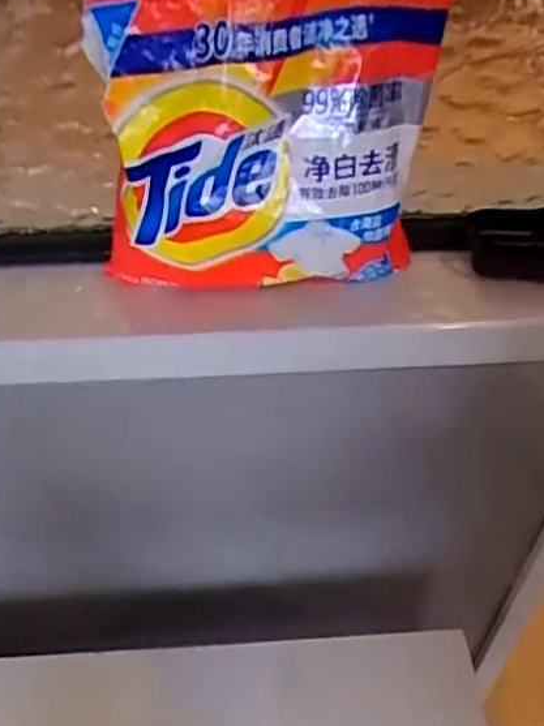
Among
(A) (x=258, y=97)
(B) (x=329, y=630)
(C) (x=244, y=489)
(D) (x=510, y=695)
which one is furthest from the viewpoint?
(D) (x=510, y=695)

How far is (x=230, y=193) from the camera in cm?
43.1

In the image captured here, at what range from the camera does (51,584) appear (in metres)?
0.680

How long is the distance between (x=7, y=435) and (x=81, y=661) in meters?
0.215

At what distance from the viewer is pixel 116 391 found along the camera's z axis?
19.49 inches

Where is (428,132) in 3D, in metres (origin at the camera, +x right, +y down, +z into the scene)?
(0.090, -0.132, 0.451)

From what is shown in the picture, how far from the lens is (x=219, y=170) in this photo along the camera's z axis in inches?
16.54

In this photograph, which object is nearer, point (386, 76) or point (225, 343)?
point (386, 76)

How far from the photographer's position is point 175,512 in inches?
25.01

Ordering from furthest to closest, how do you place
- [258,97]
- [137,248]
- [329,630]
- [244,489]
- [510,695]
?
[510,695]
[329,630]
[244,489]
[137,248]
[258,97]

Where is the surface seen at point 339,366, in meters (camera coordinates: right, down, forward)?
(0.043, 0.003, 0.488)

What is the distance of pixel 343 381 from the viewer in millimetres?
504

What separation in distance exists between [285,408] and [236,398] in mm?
39

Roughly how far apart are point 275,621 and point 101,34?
572 millimetres

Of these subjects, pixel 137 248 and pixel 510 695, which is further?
pixel 510 695

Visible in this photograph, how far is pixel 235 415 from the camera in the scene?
1.745ft

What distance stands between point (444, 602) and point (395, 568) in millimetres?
80

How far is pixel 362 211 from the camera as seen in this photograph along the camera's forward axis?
0.447 m

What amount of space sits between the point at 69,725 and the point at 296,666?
18.7 centimetres

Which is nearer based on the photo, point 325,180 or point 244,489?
point 325,180

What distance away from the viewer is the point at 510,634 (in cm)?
73.8

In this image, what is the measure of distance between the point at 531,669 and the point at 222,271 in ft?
4.464

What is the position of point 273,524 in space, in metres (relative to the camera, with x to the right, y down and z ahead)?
(0.001, 0.140, 0.659)
